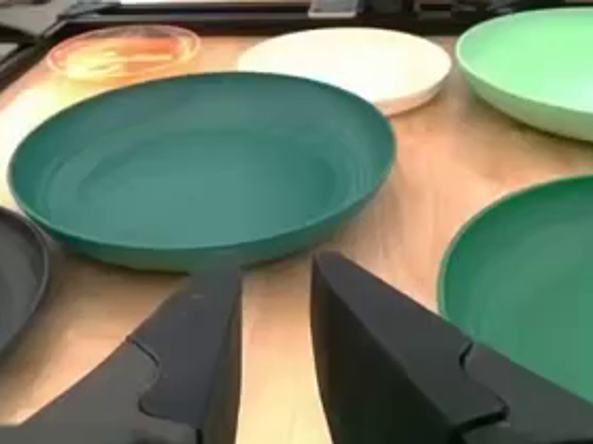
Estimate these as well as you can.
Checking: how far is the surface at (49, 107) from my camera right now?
Depth: 584 mm.

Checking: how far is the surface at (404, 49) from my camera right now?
Depth: 652 mm.

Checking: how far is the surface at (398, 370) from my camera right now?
Depth: 71 mm.

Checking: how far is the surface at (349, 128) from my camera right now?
Depth: 489 mm.

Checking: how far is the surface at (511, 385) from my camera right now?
Depth: 68 mm.

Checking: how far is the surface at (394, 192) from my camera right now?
Depth: 451 mm.

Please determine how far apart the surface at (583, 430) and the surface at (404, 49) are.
Best guess: 623 mm.

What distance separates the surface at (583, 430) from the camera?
61 mm or so.

